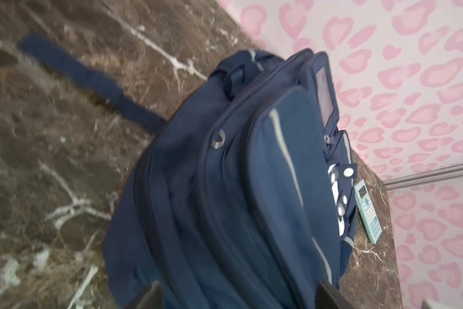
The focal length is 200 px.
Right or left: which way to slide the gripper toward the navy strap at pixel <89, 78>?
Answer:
left
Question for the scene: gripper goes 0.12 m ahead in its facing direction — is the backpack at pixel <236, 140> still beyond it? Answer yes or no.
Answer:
no
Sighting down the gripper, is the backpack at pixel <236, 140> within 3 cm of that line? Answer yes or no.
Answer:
no
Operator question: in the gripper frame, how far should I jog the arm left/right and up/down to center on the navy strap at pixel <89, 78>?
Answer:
left 0.162 m; up 0.080 m
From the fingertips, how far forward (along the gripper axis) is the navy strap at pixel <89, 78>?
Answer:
0.177 m
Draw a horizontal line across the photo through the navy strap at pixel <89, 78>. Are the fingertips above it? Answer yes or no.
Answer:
no
